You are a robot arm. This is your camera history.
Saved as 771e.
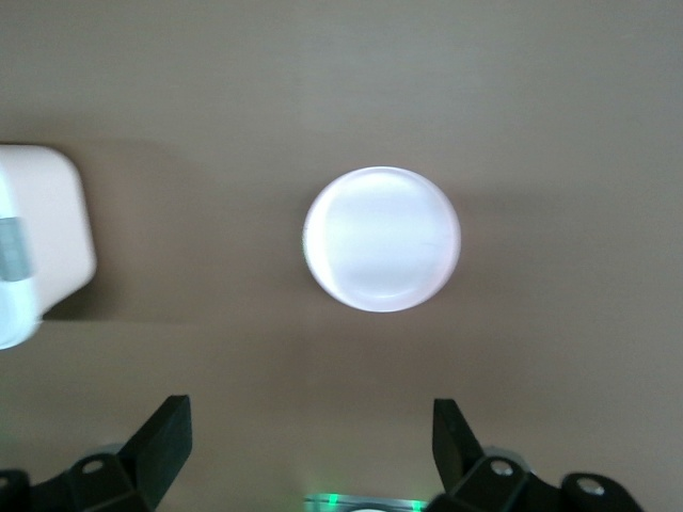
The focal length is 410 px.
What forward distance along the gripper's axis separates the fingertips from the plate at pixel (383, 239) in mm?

Approximately 364 millimeters

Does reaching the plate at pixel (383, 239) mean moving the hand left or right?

Right

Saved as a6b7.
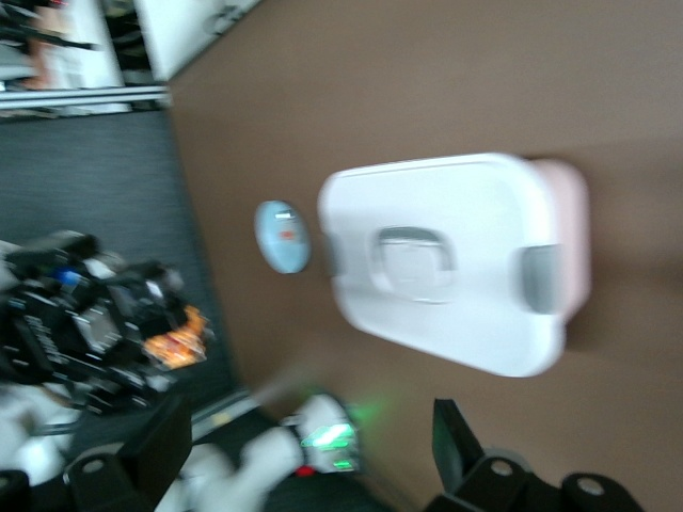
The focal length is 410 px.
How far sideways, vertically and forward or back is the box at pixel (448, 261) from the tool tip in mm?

130 millimeters to the right, 21 millimeters up, 301 millimeters forward

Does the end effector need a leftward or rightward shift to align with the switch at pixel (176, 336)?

Left

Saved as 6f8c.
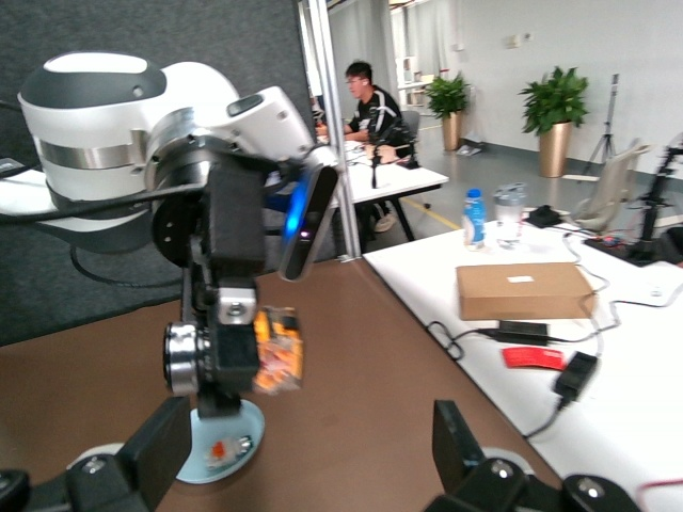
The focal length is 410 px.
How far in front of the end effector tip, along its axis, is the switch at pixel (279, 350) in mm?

Approximately 98 millimeters

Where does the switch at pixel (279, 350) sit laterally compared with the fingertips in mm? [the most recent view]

30 millimeters to the left

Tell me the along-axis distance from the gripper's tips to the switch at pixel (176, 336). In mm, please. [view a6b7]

Approximately 172 millimeters

